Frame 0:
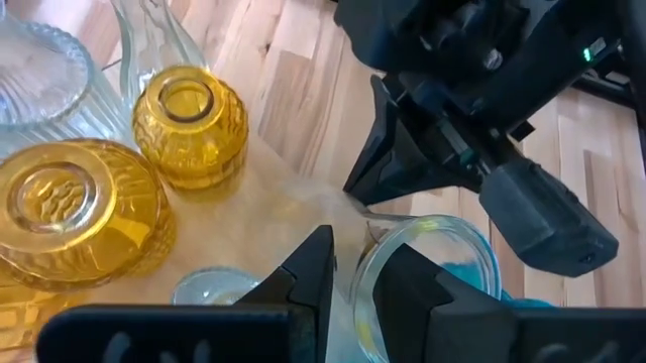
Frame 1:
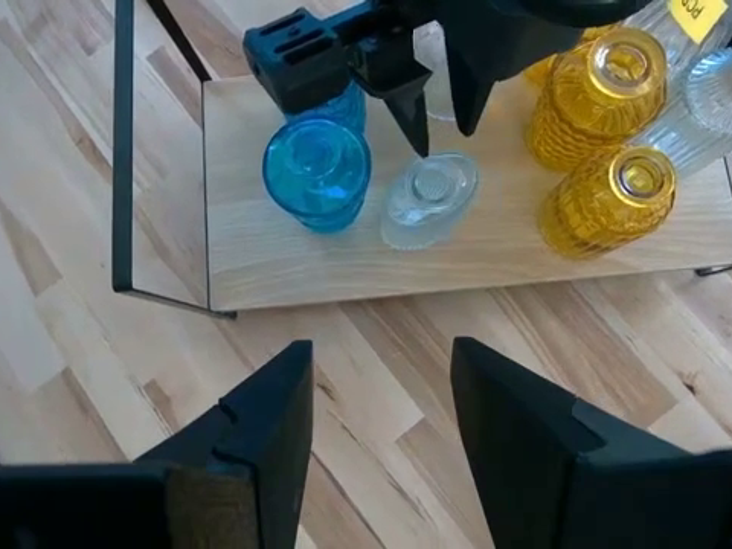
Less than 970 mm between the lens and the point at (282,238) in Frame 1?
Yes.
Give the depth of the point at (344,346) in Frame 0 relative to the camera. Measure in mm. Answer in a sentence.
The point at (344,346) in Frame 0 has a depth from the camera of 217 mm.
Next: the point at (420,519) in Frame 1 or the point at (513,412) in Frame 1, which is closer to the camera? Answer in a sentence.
Comparing how far the point at (420,519) in Frame 1 and the point at (513,412) in Frame 1 are from the camera, the nearer is the point at (513,412) in Frame 1.
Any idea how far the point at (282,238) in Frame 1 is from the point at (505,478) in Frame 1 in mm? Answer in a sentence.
The distance from the point at (282,238) in Frame 1 to the point at (505,478) in Frame 1 is 326 mm.
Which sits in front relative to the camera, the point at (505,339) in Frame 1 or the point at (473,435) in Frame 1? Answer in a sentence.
In the depth comparison of the point at (505,339) in Frame 1 and the point at (473,435) in Frame 1, the closer one is the point at (473,435) in Frame 1.
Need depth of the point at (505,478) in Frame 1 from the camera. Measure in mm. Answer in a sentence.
From the lens, the point at (505,478) in Frame 1 is about 80 mm away.
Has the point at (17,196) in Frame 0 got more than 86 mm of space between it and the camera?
Yes.
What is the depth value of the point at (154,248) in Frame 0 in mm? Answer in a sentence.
The image puts the point at (154,248) in Frame 0 at a depth of 176 mm.
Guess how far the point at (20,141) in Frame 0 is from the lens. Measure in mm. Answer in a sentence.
In camera coordinates, the point at (20,141) in Frame 0 has a depth of 142 mm.
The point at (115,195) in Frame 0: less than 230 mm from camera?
Yes.
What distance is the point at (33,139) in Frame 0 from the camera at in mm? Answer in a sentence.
The distance from the camera to the point at (33,139) in Frame 0 comes out to 144 mm.
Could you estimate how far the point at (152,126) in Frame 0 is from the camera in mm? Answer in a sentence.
Seen from the camera, the point at (152,126) in Frame 0 lies at a depth of 155 mm.
